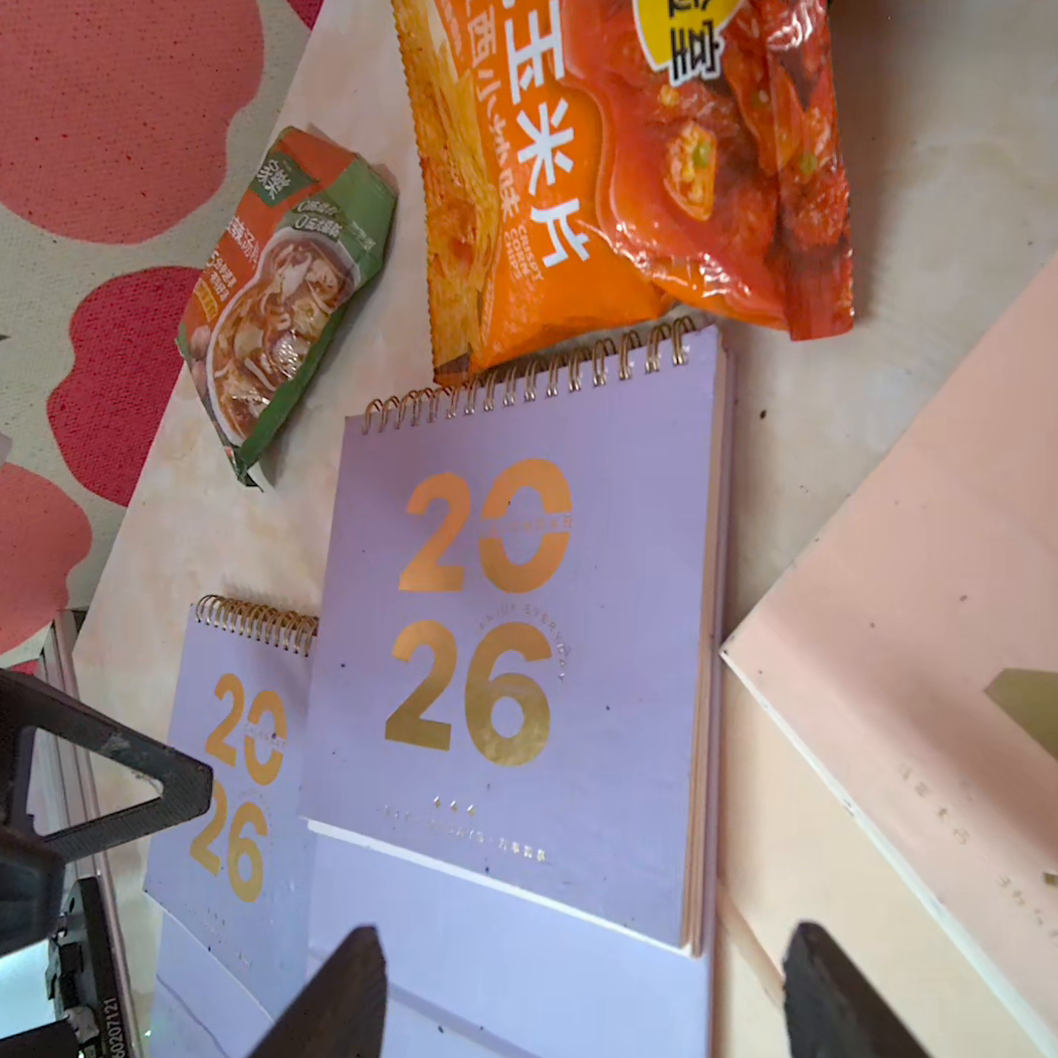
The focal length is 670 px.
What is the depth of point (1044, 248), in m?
0.133
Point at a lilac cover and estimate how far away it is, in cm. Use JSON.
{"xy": [596, 806], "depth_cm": 17.0}
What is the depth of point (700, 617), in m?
0.159
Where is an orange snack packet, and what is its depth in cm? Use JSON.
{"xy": [629, 144], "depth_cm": 15.1}
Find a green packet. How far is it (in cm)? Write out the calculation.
Pixel: (301, 248)
Endpoints: (213, 423), (350, 151)
Size in pixels = √((350 - 213)² + (423 - 151)²) = 305 px
Physical size ≈ 13.4 cm
Distance = focal length × physical size / size in pixels = 670 × 13.4 / 305 = 29.4 cm
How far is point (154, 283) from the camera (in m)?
0.446
